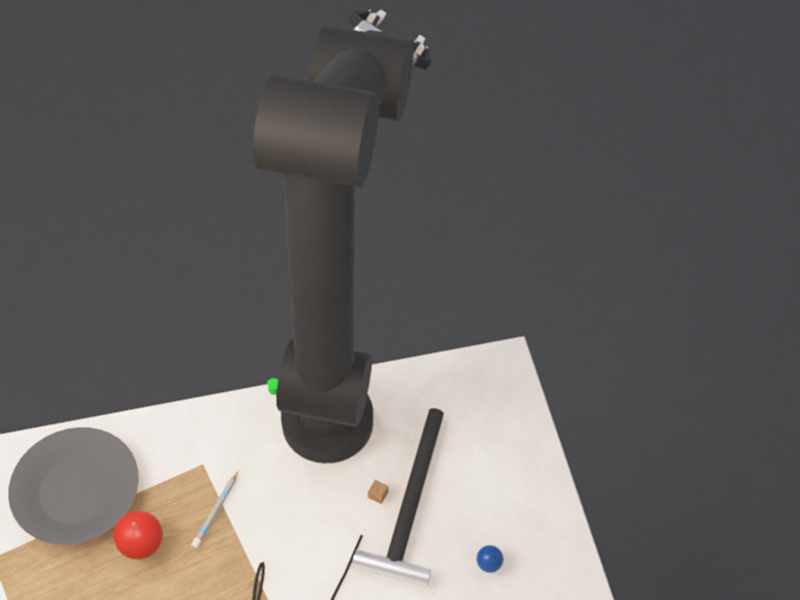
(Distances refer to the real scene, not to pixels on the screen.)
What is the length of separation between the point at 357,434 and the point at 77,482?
0.424 meters

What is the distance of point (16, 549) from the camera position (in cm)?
172.9

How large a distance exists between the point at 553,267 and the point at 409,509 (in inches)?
59.05

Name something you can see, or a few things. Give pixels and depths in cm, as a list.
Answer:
- plate (73,485): 178.3 cm
- block (378,491): 176.6 cm

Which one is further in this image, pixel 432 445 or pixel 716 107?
pixel 716 107

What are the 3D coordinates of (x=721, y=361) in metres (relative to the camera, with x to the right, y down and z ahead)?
(0.805, 0.154, 2.990)

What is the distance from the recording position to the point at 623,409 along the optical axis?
290.8 cm

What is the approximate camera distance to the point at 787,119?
3.454 m

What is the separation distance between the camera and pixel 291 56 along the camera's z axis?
11.676 feet

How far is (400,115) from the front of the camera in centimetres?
160.2

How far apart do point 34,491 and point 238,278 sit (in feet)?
4.525

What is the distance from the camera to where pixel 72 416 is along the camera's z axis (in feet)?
9.413

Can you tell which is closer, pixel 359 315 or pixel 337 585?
pixel 337 585

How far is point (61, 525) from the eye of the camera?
1.745 m

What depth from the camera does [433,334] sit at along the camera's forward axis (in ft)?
9.904

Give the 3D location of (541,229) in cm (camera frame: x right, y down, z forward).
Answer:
(38.1, -19.0, 321.3)

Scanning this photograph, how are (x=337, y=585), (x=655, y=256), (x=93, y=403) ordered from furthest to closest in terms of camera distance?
(x=655, y=256) → (x=93, y=403) → (x=337, y=585)

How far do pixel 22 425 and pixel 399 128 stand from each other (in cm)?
131.9
